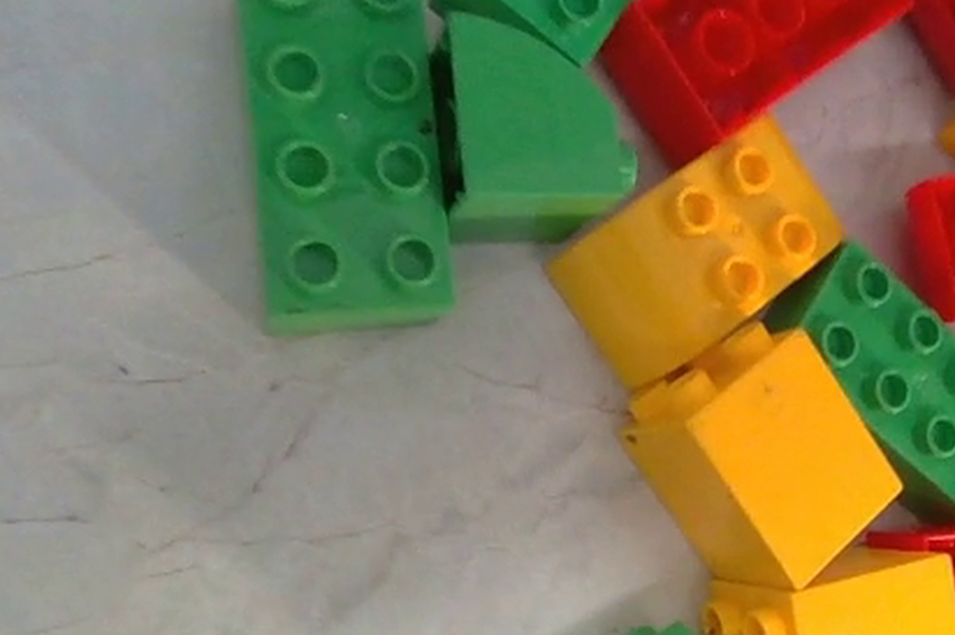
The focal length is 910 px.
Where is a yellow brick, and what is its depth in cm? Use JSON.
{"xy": [684, 265], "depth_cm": 17.7}
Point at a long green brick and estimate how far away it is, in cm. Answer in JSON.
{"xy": [946, 420], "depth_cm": 19.5}
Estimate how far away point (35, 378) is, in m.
0.15
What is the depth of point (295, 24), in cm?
15.2
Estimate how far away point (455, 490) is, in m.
0.18
